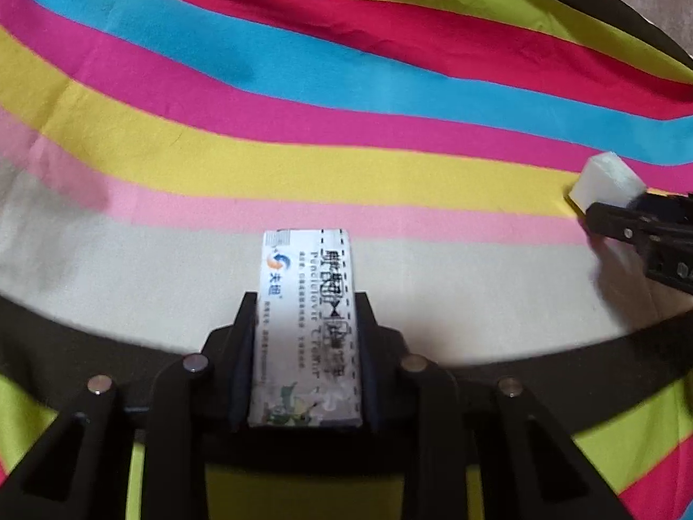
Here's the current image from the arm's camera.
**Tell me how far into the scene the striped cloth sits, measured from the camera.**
0.199 meters

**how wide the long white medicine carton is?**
0.033 meters

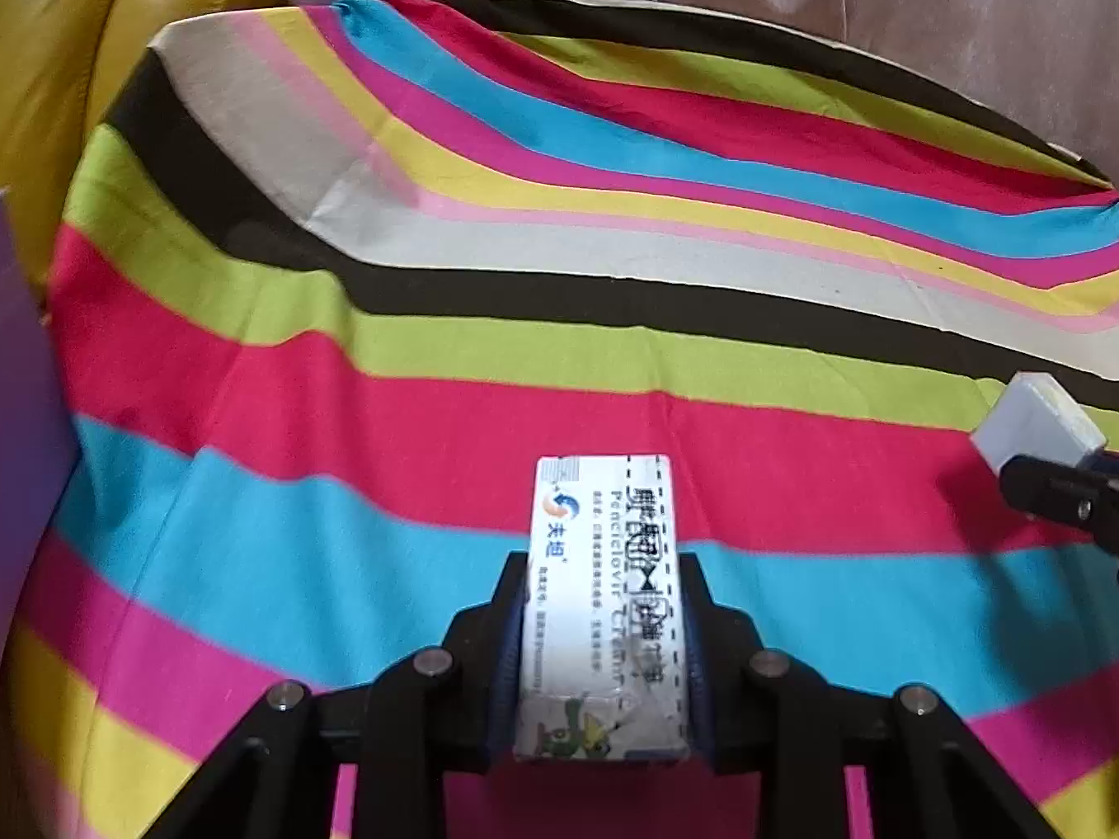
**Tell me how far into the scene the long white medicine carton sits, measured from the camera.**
0.102 meters

